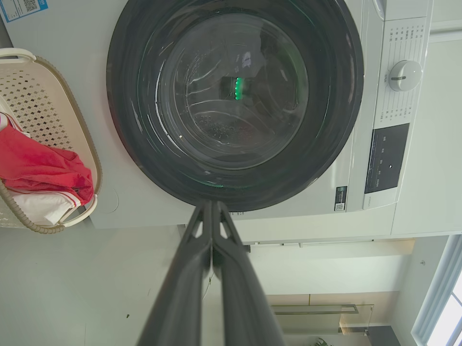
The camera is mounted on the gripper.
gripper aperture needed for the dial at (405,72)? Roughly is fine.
5 centimeters
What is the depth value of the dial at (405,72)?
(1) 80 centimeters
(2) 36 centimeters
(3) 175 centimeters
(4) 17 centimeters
2
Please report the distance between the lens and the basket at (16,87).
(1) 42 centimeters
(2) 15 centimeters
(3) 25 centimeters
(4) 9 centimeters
1
